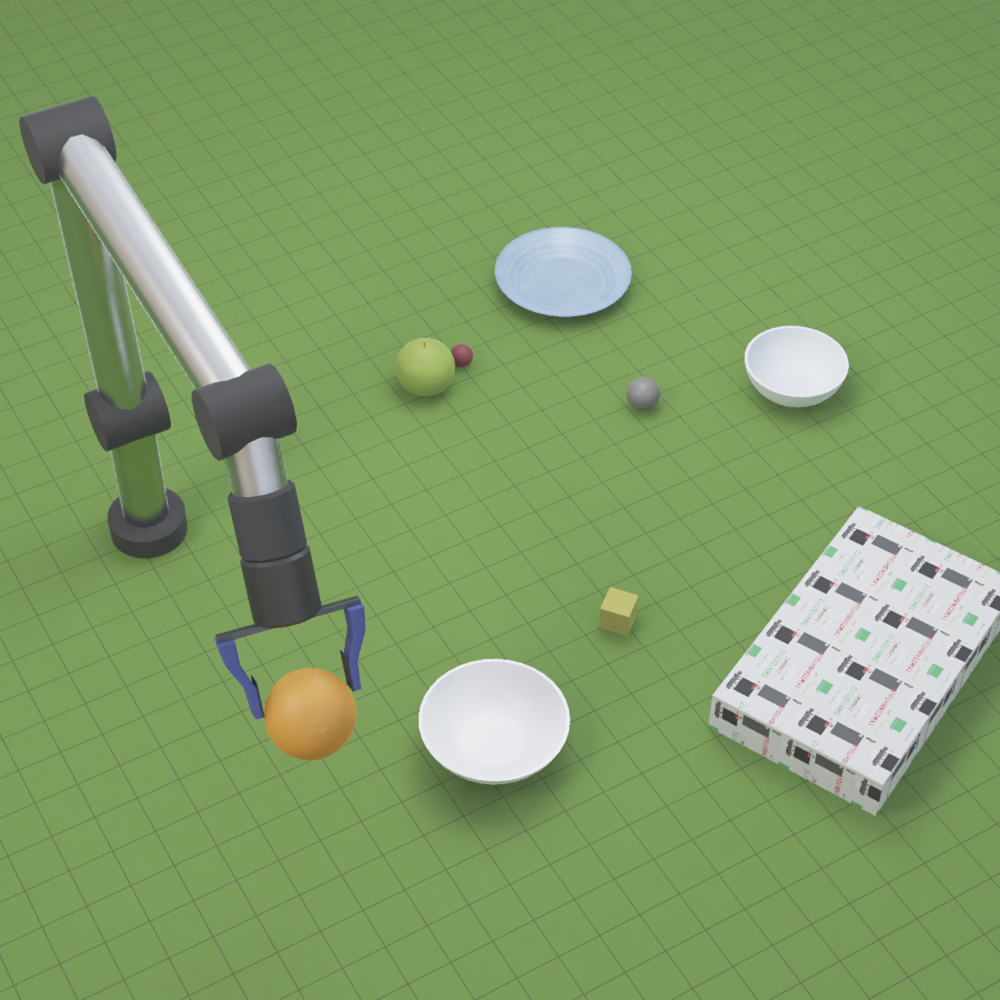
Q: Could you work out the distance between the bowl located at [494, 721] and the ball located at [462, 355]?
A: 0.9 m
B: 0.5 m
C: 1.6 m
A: B
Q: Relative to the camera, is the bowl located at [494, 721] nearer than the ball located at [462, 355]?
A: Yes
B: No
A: A
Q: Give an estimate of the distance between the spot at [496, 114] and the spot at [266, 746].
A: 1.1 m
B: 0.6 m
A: A
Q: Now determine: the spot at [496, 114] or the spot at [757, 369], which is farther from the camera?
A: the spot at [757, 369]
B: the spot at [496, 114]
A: B
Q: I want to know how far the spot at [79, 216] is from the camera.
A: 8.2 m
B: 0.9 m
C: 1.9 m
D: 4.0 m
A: C
